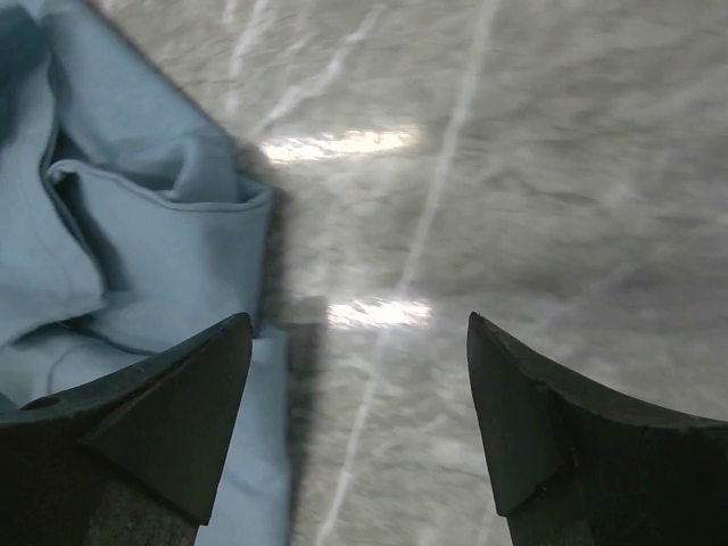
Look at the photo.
From this vantage point, how far off is the point at (387, 491)? No need to be exact.
=> The point at (387, 491) sits about 23 centimetres away.
From this vantage point, how far off is the point at (284, 511)? No need to be exact.
=> The point at (284, 511) sits about 25 centimetres away.
From this vantage point, how far off is the point at (458, 350)? No need to be exact.
=> The point at (458, 350) sits about 21 centimetres away.
From this vantage point, how far off is the point at (236, 72)? No need to be exact.
=> The point at (236, 72) sits about 21 centimetres away.
From this vantage point, how far off is the point at (129, 261)? No need to be exact.
=> The point at (129, 261) sits about 22 centimetres away.
